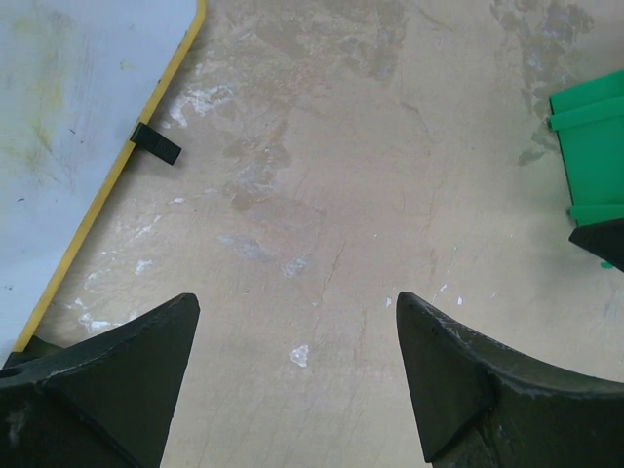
Determine whether the spot at pixel (41, 35) or the spot at pixel (362, 210) is closer to the camera. -> the spot at pixel (41, 35)
Tell me which of the spot at pixel (102, 284) and the spot at pixel (92, 409) is more distant from the lens. -> the spot at pixel (102, 284)
Determine whether the spot at pixel (117, 412) or the spot at pixel (503, 317) is closer to the camera. -> the spot at pixel (117, 412)
How far away does the spot at pixel (524, 440) sit from the point where this was shot in mm? -> 61 mm
